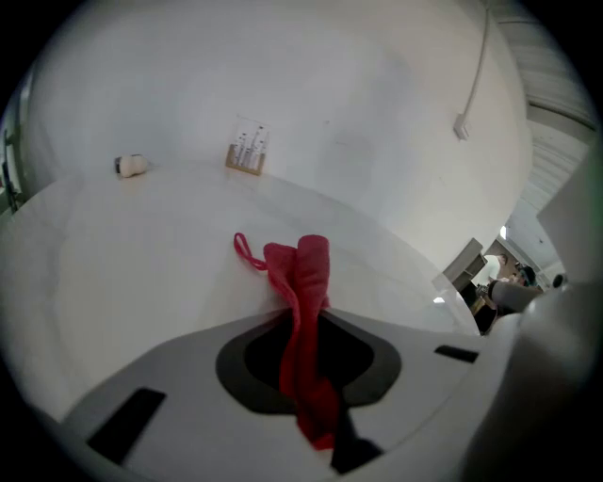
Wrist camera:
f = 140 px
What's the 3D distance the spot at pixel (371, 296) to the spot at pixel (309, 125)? 17.0 inches
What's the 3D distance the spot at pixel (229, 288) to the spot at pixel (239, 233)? 2.9 inches
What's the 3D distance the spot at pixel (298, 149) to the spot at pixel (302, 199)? 6.2 inches
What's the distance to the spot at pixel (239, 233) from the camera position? 6.4 inches
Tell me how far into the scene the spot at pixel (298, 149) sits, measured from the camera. 14.5 inches
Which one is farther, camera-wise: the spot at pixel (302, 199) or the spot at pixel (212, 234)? the spot at pixel (302, 199)
